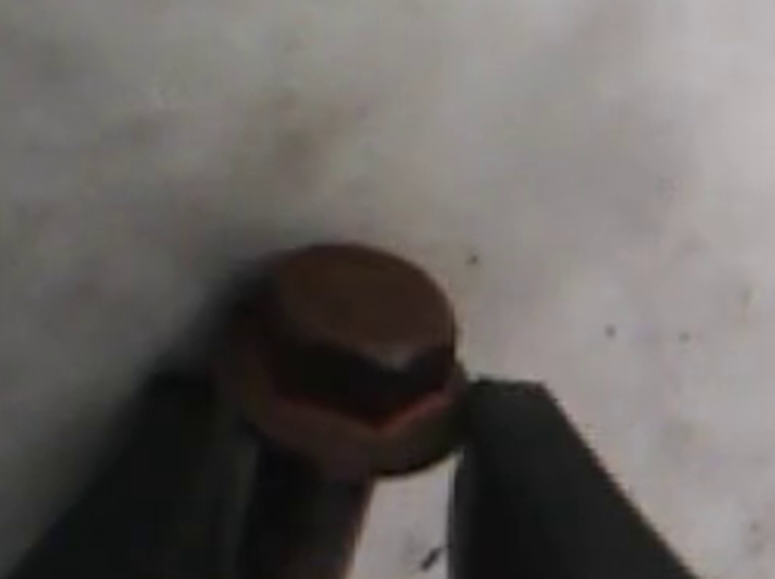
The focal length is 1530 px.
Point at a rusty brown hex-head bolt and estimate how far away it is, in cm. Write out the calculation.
Position in the image: (340, 365)
Edge pixels: (219, 362), (459, 362)
Apparent size = 459 - 219 = 240 px
Physical size ≈ 1.7 cm
Distance from the camera = focal length * physical size / apparent size = 1530 * 1.7 / 240 = 10.8 cm
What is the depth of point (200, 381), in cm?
11.0
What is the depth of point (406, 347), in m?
0.10
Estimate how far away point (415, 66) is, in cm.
10.8
